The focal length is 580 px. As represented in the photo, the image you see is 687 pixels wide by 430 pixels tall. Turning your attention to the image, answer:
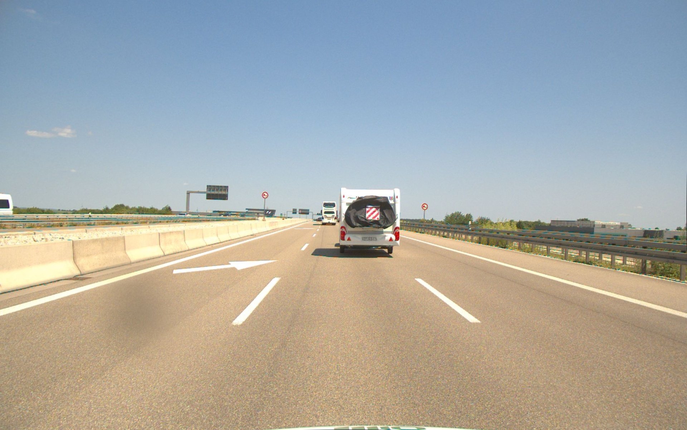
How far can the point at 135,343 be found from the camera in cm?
684

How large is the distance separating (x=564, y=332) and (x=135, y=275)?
409 inches

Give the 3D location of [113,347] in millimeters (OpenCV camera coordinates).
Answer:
(-2707, 1493, 6650)

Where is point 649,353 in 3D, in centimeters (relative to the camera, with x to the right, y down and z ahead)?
(347, 155, 666)

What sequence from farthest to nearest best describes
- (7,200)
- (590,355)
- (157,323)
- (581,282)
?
(7,200) → (581,282) → (157,323) → (590,355)

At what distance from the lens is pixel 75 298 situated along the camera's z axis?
10298 mm

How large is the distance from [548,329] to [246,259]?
44.0 ft

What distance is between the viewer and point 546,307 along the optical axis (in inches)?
393

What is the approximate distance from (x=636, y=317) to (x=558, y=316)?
4.05 feet

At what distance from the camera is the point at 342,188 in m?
20.8

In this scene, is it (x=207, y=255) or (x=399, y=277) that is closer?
(x=399, y=277)

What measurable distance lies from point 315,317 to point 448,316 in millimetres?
2064

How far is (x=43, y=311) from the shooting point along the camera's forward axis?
8.89 m

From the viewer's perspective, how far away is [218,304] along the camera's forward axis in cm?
988

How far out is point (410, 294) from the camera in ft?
37.9

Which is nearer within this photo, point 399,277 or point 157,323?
point 157,323

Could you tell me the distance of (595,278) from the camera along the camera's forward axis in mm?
15341

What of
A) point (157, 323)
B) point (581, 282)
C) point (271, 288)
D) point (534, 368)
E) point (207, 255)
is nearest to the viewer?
point (534, 368)

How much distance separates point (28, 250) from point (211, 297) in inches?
172

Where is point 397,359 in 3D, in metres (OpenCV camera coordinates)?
(0.53, 1.55, 6.35)

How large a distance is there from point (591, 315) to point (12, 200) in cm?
5556

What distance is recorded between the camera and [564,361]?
20.5 ft

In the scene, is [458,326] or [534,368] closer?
[534,368]
